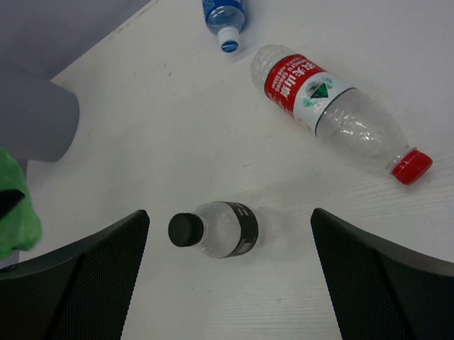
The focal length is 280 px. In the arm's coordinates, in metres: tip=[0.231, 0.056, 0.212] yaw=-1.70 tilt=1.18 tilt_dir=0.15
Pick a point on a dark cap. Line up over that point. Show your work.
Dark cap: at (185, 226)
Spot straight below the gripper: (333, 222)
Offset right in the picture ≈ -0.097 m
Offset up in the picture ≈ -0.006 m
Picture right, in the arm's axes = (cos(yaw), sin(yaw)) = (cos(-1.70), sin(-1.70)) = (-0.129, -0.992)
Picture up, in the arm's axes = (-sin(yaw), cos(yaw)) = (0.992, -0.129)
Move = offset right * picture right + offset up * picture up = -0.097 * (-0.129, -0.992) + (-0.006) * (0.992, -0.129) = (0.007, 0.097) m
Goal = tip + move = (0.231, 0.056) + (0.007, 0.097) = (0.238, 0.153) m
Length of the move = sqrt(0.007^2 + 0.097^2) = 0.097 m
Lined up before the move (within 0.02 m)? 0.097 >= 0.02, so no
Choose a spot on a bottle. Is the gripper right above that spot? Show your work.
Bottle: at (330, 108)
Spot straight below the gripper: (333, 222)
Offset right in the picture ≈ 0.021 m
Offset up in the picture ≈ 0.111 m
Picture right, in the arm's axes = (cos(yaw), sin(yaw)) = (cos(-1.70), sin(-1.70)) = (-0.129, -0.992)
Picture up, in the arm's axes = (-sin(yaw), cos(yaw)) = (0.992, -0.129)
Move = offset right * picture right + offset up * picture up = 0.021 * (-0.129, -0.992) + 0.111 * (0.992, -0.129) = (0.107, -0.035) m
Goal = tip + move = (0.231, 0.056) + (0.107, -0.035) = (0.338, 0.021) m
Length of the move = sqrt(0.107^2 + (-0.035)^2) = 0.113 m
Lined up (within 0.02 m)? 0.113 >= 0.02, so no
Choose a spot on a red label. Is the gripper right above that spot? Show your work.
Red label: at (294, 70)
Spot straight below the gripper: (333, 222)
Offset right in the picture ≈ -0.013 m
Offset up in the picture ≈ 0.165 m
Picture right, in the arm's axes = (cos(yaw), sin(yaw)) = (cos(-1.70), sin(-1.70)) = (-0.129, -0.992)
Picture up, in the arm's axes = (-sin(yaw), cos(yaw)) = (0.992, -0.129)
Move = offset right * picture right + offset up * picture up = -0.013 * (-0.129, -0.992) + 0.165 * (0.992, -0.129) = (0.165, -0.008) m
Goal = tip + move = (0.231, 0.056) + (0.165, -0.008) = (0.396, 0.048) m
Length of the move = sqrt(0.165^2 + (-0.008)^2) = 0.165 m
Lined up (within 0.02 m)? 0.165 >= 0.02, so no
